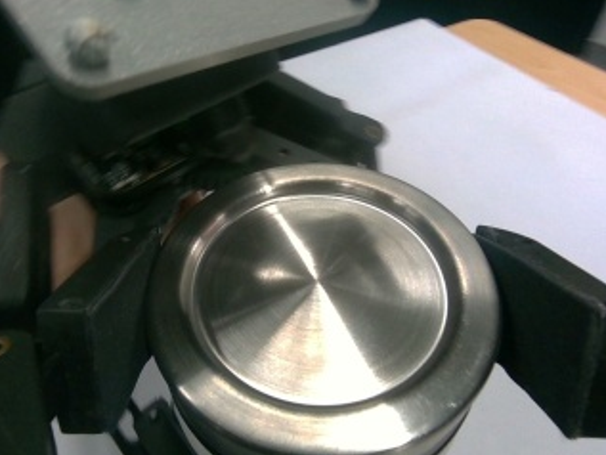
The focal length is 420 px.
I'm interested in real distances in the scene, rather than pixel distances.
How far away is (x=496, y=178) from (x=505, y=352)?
28.4cm

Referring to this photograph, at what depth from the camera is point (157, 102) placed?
0.081 meters

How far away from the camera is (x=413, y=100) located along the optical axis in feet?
1.358

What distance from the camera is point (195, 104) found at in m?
0.086

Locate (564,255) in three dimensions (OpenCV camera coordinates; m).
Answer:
(0.173, 0.018, 0.284)

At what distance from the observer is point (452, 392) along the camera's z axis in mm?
66

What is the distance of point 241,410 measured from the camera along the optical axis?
0.063 m

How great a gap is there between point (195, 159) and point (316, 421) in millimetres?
74

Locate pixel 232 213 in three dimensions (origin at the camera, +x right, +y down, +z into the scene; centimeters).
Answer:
(-1.5, -0.3, 8.4)

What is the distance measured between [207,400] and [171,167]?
63 mm

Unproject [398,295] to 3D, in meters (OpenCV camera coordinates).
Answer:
(0.017, 0.012, 0.076)

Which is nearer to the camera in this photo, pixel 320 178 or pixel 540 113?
pixel 320 178

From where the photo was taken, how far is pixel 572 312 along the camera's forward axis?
2.73 inches

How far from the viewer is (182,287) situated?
7.5cm

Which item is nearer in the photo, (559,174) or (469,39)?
(559,174)

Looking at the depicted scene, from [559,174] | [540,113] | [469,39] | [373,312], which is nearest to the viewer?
[373,312]

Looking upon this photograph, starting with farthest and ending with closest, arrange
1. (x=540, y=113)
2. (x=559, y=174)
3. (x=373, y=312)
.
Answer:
(x=540, y=113), (x=559, y=174), (x=373, y=312)

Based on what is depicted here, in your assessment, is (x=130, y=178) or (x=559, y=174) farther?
(x=559, y=174)

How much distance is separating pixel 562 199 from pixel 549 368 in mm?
288

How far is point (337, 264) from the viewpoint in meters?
0.079

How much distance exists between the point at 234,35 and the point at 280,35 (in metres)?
0.011

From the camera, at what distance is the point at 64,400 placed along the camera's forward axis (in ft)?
0.197
